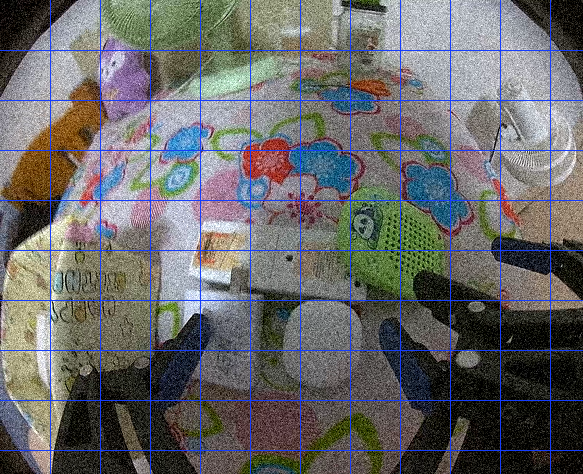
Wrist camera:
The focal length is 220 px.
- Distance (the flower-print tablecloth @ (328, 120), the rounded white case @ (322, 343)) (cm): 22.9
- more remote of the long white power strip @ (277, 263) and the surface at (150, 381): long white power strip @ (277, 263)
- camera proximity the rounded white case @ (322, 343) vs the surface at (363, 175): rounded white case @ (322, 343)
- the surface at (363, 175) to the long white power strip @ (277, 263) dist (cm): 11.6
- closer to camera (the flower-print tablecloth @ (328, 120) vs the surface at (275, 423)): surface at (275, 423)
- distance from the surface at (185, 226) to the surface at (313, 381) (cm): 16.1
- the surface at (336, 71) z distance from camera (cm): 28.1
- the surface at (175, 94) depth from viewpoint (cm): 30.7
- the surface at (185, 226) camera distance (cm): 18.2
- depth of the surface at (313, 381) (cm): 11.7
